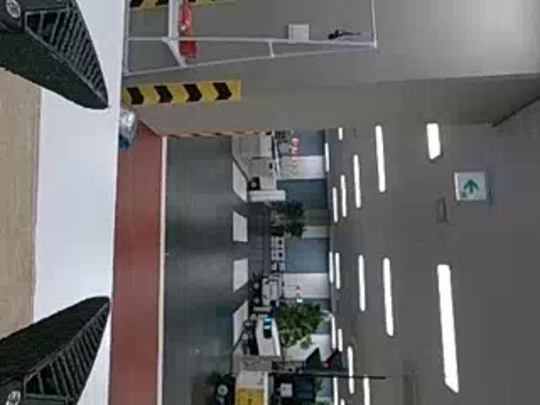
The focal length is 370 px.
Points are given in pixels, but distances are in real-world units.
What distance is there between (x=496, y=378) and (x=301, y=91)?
2.745 m

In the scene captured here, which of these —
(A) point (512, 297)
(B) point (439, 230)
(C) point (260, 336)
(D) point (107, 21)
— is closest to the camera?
(D) point (107, 21)

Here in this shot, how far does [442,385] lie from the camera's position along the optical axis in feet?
13.358

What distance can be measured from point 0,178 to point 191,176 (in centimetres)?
388.6

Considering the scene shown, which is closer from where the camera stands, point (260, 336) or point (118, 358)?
point (118, 358)

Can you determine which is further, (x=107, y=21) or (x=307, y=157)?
(x=307, y=157)

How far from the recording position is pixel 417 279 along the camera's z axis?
4846 millimetres

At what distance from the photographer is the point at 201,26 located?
7.580 feet

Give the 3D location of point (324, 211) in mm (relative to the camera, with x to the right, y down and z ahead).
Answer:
(1712, 290, 11668)

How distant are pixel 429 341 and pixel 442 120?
9.527ft

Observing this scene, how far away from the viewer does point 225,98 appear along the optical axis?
7.505 feet

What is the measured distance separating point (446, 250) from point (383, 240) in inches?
109.44

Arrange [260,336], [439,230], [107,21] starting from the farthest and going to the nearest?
[260,336], [439,230], [107,21]

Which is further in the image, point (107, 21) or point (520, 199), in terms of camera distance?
point (520, 199)

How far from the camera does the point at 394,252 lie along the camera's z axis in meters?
6.015

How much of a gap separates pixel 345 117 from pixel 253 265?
771.4 centimetres

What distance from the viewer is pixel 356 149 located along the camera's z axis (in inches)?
346.22

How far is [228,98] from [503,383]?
2983mm

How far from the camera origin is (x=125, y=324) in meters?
2.459

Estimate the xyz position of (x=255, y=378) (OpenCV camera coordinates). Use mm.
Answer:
(-206, 2450, 5075)

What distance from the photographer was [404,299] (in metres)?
5.497

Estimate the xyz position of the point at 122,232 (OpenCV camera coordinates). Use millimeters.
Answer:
(-992, 198, 2413)

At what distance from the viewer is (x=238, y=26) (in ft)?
7.530
